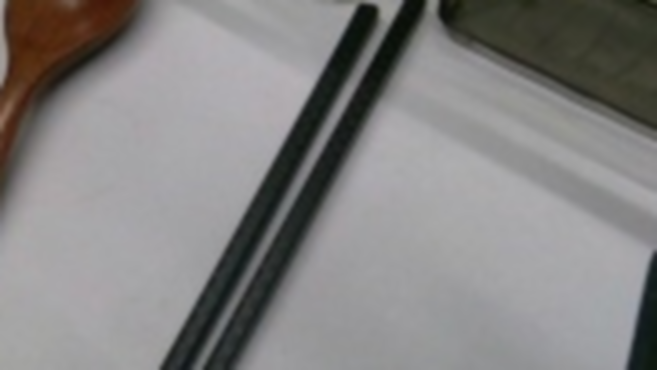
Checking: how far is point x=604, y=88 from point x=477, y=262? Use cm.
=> around 6.0 centimetres
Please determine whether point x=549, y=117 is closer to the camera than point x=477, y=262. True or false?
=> false
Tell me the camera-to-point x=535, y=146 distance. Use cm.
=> around 20.8 centimetres
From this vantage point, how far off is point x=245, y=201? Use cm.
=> around 19.3 centimetres
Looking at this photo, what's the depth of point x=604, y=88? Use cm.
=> around 21.2 centimetres
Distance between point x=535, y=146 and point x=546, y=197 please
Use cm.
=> around 1.6 centimetres
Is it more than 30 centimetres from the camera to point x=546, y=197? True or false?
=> false
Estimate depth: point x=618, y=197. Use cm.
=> around 19.8 centimetres
